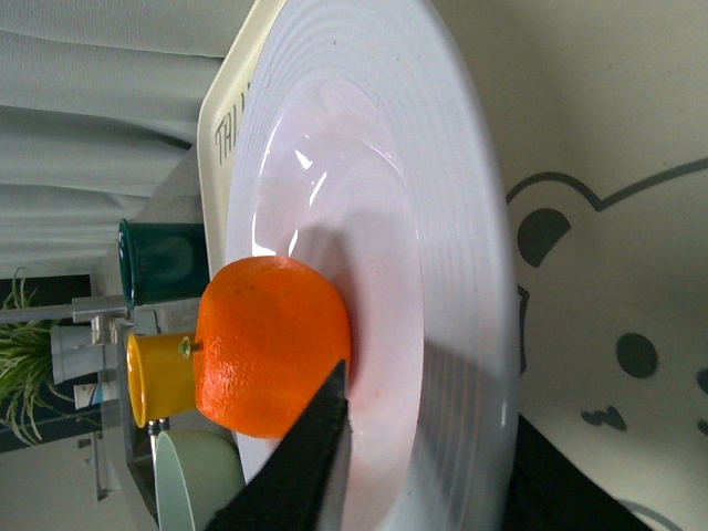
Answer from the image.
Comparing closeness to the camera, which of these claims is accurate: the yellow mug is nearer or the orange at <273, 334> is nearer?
the orange is nearer
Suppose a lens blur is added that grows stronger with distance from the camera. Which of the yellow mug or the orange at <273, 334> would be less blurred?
the orange
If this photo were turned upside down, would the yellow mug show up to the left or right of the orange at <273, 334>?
right
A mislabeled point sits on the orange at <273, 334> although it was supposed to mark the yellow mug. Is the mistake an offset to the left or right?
right
